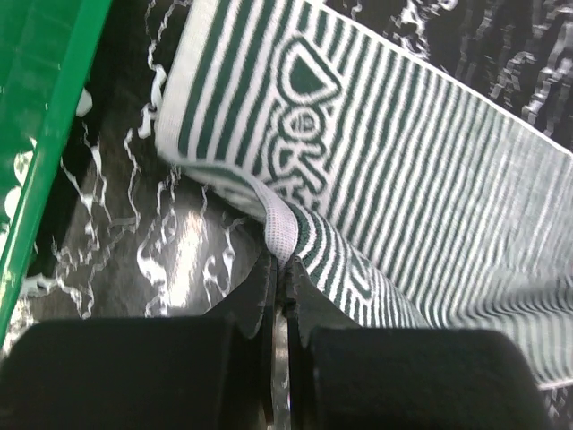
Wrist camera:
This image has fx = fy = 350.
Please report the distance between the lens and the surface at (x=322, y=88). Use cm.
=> 30.9 centimeters or so.
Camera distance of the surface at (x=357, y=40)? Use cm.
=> Somewhere near 31.4 centimeters.
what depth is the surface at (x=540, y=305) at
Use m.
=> Estimated at 0.487 meters.
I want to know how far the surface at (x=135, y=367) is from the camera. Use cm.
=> Roughly 3.1 centimeters from the viewpoint.
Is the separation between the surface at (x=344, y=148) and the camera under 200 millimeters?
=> no
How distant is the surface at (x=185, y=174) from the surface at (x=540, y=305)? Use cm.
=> About 51.0 centimeters apart.
